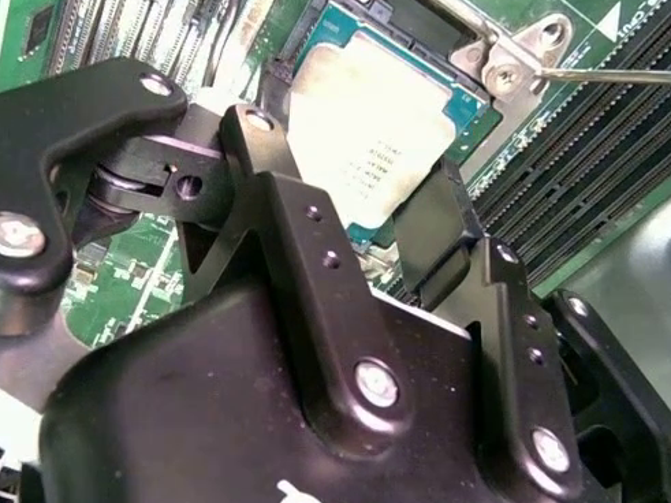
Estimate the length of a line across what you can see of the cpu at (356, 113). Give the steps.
Actual size ≈ 4.2 cm
Edge pixels: (296, 59), (425, 175)
Apparent size = √((425 - 296)² + (175 - 59)²) = 173 px
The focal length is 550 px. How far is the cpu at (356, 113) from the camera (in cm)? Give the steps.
Depth = focal length × actual size / apparent size = 550 × 4.2 / 173 = 13.4 cm
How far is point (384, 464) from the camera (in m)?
0.06
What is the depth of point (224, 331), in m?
0.07
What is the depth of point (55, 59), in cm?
13.6
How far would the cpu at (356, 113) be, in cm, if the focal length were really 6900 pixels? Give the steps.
Depth = focal length × actual size / apparent size = 6900 × 4.2 / 173 = 167.5 cm
